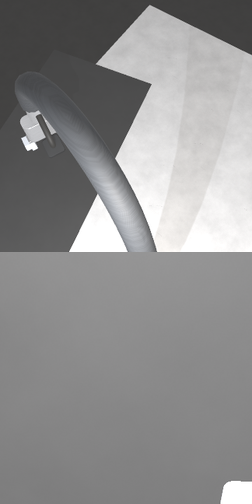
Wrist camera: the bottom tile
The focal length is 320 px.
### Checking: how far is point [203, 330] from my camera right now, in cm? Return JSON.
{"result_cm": 16.9}

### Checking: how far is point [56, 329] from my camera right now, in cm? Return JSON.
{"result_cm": 16.7}

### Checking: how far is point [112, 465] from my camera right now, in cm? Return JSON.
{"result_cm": 19.5}

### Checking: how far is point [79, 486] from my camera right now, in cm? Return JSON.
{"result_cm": 20.0}

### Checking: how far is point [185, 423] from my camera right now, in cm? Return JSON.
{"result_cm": 18.7}

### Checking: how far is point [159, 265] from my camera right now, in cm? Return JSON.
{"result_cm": 15.8}

